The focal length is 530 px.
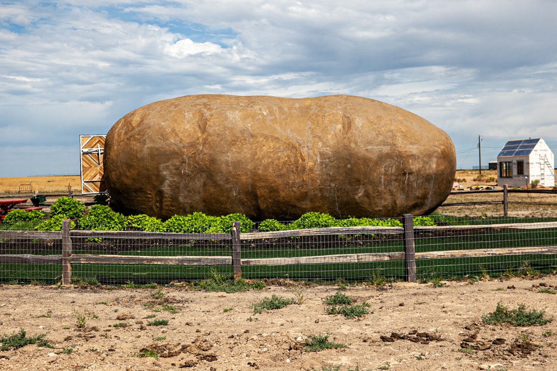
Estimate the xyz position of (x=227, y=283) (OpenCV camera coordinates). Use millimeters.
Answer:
(-862, 1675, 9161)

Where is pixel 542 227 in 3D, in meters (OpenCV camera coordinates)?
(4.80, 0.77, 9.35)

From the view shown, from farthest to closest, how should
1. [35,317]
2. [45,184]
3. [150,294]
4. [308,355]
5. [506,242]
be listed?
[45,184], [506,242], [150,294], [35,317], [308,355]

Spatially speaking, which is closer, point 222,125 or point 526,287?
point 526,287

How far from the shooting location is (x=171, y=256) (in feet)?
34.2

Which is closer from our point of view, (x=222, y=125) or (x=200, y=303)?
(x=200, y=303)

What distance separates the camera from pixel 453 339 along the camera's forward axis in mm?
6069

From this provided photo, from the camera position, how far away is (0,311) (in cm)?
775

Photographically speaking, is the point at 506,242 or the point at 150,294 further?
the point at 506,242

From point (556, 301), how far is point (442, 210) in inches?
550

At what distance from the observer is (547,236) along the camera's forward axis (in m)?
12.9

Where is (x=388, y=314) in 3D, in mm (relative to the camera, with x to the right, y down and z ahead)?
(1490, 1748, 7157)

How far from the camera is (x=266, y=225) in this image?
1409cm

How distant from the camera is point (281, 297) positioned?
818cm

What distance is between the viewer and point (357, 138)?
14263 millimetres

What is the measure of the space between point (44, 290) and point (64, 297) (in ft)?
2.61

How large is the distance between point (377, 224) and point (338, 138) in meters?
2.57

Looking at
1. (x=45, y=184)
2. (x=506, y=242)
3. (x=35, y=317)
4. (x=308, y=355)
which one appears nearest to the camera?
(x=308, y=355)

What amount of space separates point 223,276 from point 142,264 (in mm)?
2249

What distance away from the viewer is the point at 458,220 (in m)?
15.6

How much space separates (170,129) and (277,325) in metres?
9.09

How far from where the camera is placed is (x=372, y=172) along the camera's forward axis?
560 inches

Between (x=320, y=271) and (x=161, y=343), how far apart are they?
4242 millimetres
